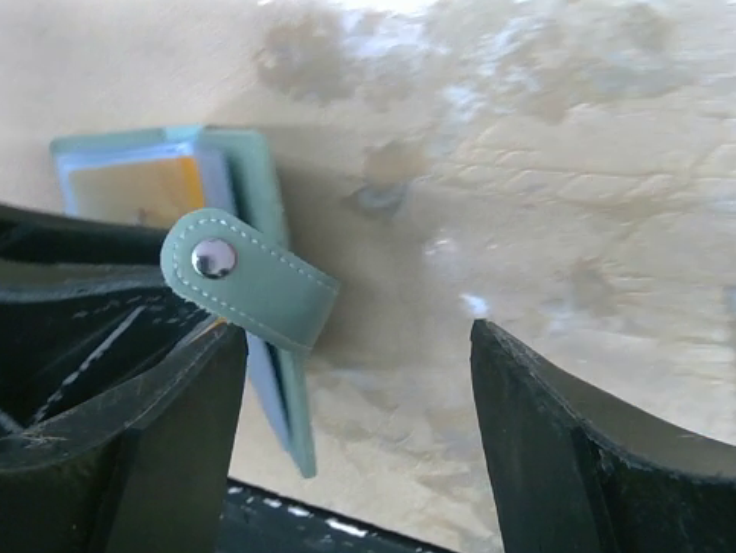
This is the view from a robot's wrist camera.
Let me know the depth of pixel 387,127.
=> 7.5 inches
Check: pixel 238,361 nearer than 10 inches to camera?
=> Yes
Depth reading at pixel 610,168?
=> 6.7 inches
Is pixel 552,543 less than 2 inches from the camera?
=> No
